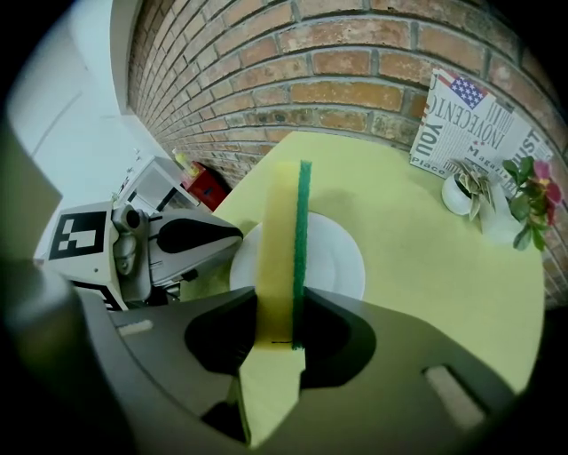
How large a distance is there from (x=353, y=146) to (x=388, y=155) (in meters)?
0.072

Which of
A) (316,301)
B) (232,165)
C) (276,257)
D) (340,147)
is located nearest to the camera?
(316,301)

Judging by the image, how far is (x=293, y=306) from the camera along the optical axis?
82mm

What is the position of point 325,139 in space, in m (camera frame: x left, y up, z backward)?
(-0.092, 0.189, -0.270)

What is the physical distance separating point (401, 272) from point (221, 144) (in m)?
0.767

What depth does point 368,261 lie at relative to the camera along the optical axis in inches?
5.36

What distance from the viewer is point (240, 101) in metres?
0.315

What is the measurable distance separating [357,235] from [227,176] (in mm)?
923

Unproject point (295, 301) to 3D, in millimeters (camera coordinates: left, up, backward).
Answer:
(-8, -53, -83)

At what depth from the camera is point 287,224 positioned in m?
0.103

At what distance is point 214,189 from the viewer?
36.56 inches

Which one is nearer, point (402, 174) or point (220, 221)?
point (220, 221)

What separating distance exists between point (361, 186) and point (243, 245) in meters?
0.194

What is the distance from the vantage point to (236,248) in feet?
0.501

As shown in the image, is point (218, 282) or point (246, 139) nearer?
point (218, 282)

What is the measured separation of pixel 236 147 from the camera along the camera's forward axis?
21.08 inches

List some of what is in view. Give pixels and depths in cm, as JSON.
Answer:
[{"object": "plate", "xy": [334, 252], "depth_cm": 14.5}, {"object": "sponge", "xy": [287, 232], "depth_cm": 10.1}]

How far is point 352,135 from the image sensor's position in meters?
0.251
